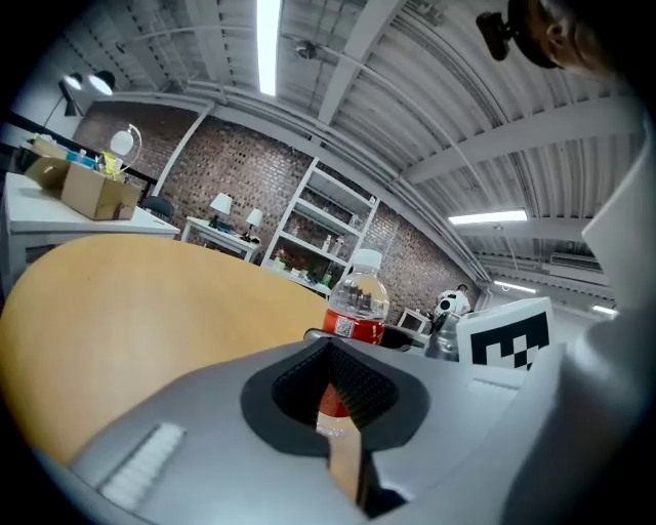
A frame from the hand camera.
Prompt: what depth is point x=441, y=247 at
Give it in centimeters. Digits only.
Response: 330

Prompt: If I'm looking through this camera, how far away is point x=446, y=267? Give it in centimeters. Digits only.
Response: 349

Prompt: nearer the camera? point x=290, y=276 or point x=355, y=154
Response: point x=290, y=276

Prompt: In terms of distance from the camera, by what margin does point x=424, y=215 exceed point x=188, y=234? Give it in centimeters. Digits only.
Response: 138

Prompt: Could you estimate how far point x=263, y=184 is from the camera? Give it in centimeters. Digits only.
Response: 218

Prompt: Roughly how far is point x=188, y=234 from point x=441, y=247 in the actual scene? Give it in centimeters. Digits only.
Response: 475

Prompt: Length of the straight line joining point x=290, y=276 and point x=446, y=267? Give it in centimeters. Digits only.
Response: 397

